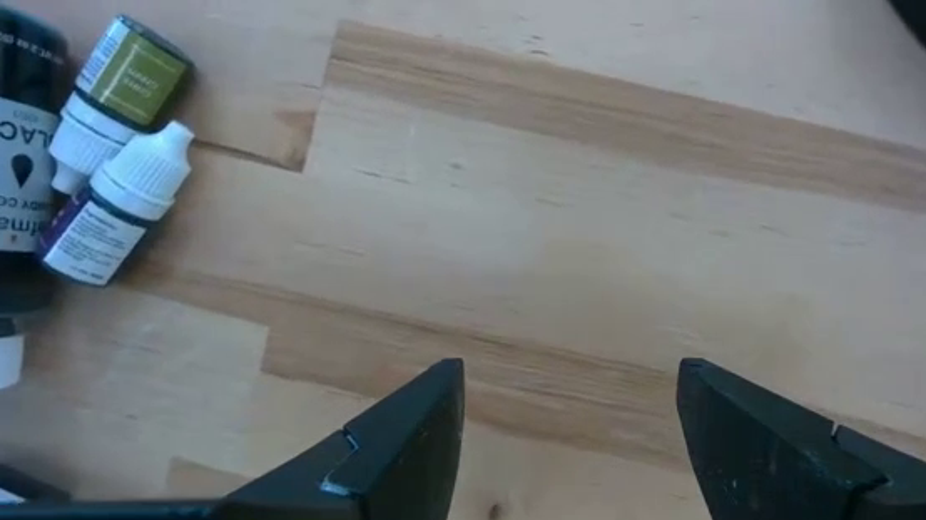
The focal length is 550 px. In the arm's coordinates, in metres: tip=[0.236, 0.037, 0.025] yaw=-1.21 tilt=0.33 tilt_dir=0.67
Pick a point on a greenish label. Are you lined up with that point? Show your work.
Greenish label: pixel (131, 72)
Spot straight below the gripper: (587, 360)
Offset right in the picture ≈ -0.114 m
Offset up in the picture ≈ 0.074 m
Picture right, in the arm's axes = (cos(yaw), sin(yaw)) = (cos(-1.21), sin(-1.21)) = (0.353, -0.936)
Picture up, in the arm's axes = (-sin(yaw), cos(yaw)) = (0.936, 0.353)
Move = offset right × picture right + offset up × picture up = -0.114 × (0.353, -0.936) + 0.074 × (0.936, 0.353) = (0.029, 0.133) m
Target = tip + move = (0.236, 0.037) + (0.029, 0.133) = (0.265, 0.170) m
Length of the move = √(0.029² + 0.133²) = 0.136 m
Lined up (within 0.02 m)? 0.136 ≥ 0.02, so no
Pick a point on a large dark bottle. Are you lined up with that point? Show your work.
Large dark bottle: pixel (30, 44)
Spot straight below the gripper: (587, 360)
Offset right in the picture ≈ -0.137 m
Offset up in the picture ≈ 0.081 m
Picture right, in the arm's axes = (cos(yaw), sin(yaw)) = (cos(-1.21), sin(-1.21)) = (0.353, -0.936)
Picture up, in the arm's axes = (-sin(yaw), cos(yaw)) = (0.936, 0.353)
Move = offset right × picture right + offset up × picture up = -0.137 × (0.353, -0.936) + 0.081 × (0.936, 0.353) = (0.027, 0.157) m
Target = tip + move = (0.236, 0.037) + (0.027, 0.157) = (0.263, 0.194) m
Length of the move = √(0.027² + 0.157²) = 0.159 m
Lined up (within 0.02 m)? 0.159 ≥ 0.02, so no
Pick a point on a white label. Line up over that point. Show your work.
White label: pixel (87, 254)
Spot straight below the gripper: (587, 360)
Offset right in the picture ≈ -0.126 m
Offset up in the picture ≈ 0.028 m
Picture right, in the arm's axes = (cos(yaw), sin(yaw)) = (cos(-1.21), sin(-1.21)) = (0.353, -0.936)
Picture up, in the arm's axes = (-sin(yaw), cos(yaw)) = (0.936, 0.353)
Move = offset right × picture right + offset up × picture up = -0.126 × (0.353, -0.936) + 0.028 × (0.936, 0.353) = (-0.018, 0.128) m
Target = tip + move = (0.236, 0.037) + (-0.018, 0.128) = (0.218, 0.165) m
Length of the move = √((-0.018)² + 0.128²) = 0.129 m
Lined up before the move (within 0.02 m)? 0.129 ≥ 0.02, so no
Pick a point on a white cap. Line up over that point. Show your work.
White cap: pixel (91, 137)
Spot straight below the gripper: (587, 360)
Offset right in the picture ≈ -0.126 m
Offset up in the picture ≈ 0.058 m
Picture right, in the arm's axes = (cos(yaw), sin(yaw)) = (cos(-1.21), sin(-1.21)) = (0.353, -0.936)
Picture up, in the arm's axes = (-sin(yaw), cos(yaw)) = (0.936, 0.353)
Move = offset right × picture right + offset up × picture up = -0.126 × (0.353, -0.936) + 0.058 × (0.936, 0.353) = (0.010, 0.138) m
Target = tip + move = (0.236, 0.037) + (0.010, 0.138) = (0.246, 0.175) m
Length of the move = √(0.010² + 0.138²) = 0.138 m
Lined up before the move (within 0.02 m)? 0.138 ≥ 0.02, so no
